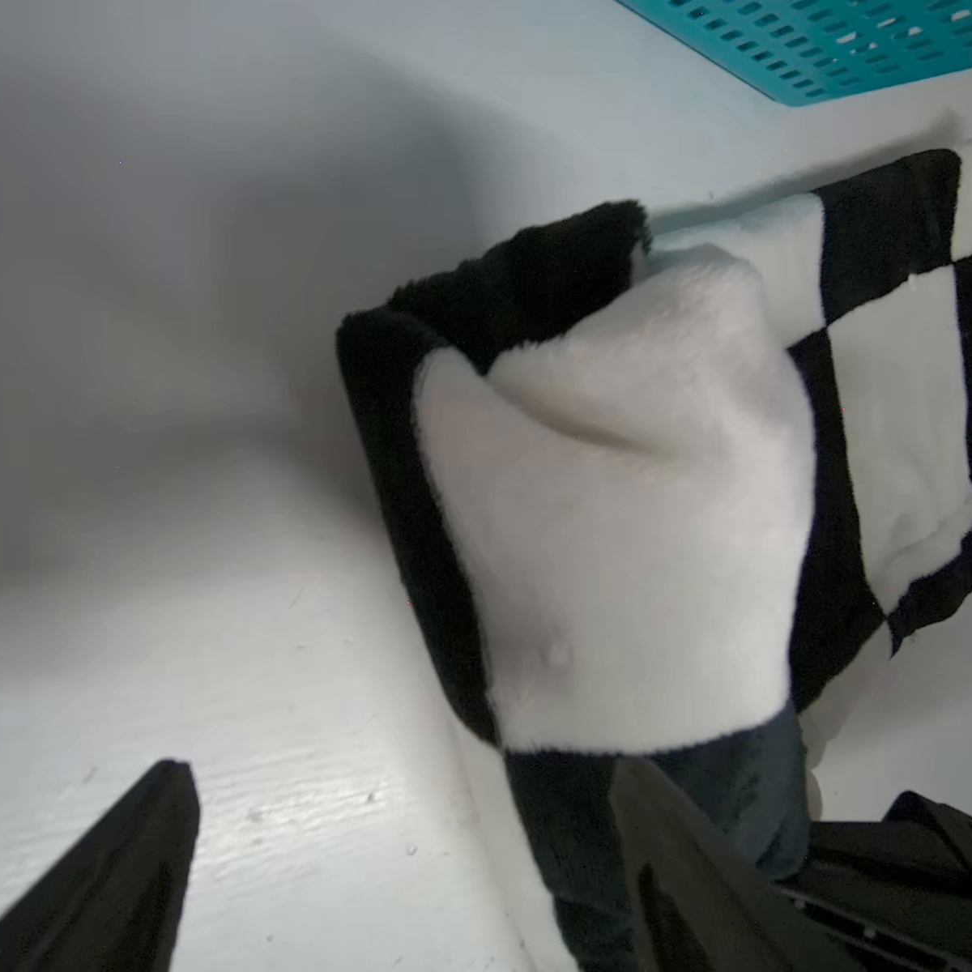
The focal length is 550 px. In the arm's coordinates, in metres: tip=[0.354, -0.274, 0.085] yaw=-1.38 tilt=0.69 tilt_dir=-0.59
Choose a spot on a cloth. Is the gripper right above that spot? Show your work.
Cloth: pixel (658, 572)
Where the gripper would land: (288, 663)
Error right in the image ≈ 0.046 m
Error up in the image ≈ 0.034 m
Image right, in the arm's axes = (cos(yaw), sin(yaw)) = (cos(-1.38), sin(-1.38)) = (0.190, -0.982)
Image up, in the arm's axes = (-sin(yaw), cos(yaw)) = (0.982, 0.190)
Move = error right × image right + error up × image up = 0.046 × (0.190, -0.982) + 0.034 × (0.982, 0.190) = (0.042, -0.039) m
Target = tip + move = (0.354, -0.274) + (0.042, -0.039) = (0.396, -0.313) m
Distance to move = √(0.042² + (-0.039)²) = 0.057 m
Lined up (within 0.02 m)? 0.057 ≥ 0.02, so no
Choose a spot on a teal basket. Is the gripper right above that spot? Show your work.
Teal basket: pixel (815, 52)
Where the gripper would land: (288, 663)
Error right in the image ≈ 0.205 m
Error up in the image ≈ 0.210 m
Image right, in the arm's axes = (cos(yaw), sin(yaw)) = (cos(-1.38), sin(-1.38)) = (0.190, -0.982)
Image up, in the arm's axes = (-sin(yaw), cos(yaw)) = (0.982, 0.190)
Move = error right × image right + error up × image up = 0.205 × (0.190, -0.982) + 0.210 × (0.982, 0.190) = (0.245, -0.161) m
Target = tip + move = (0.354, -0.274) + (0.245, -0.161) = (0.599, -0.435) m
Distance to move = √(0.245² + (-0.161)²) = 0.293 m
Lined up (within 0.02 m)? 0.293 ≥ 0.02, so no
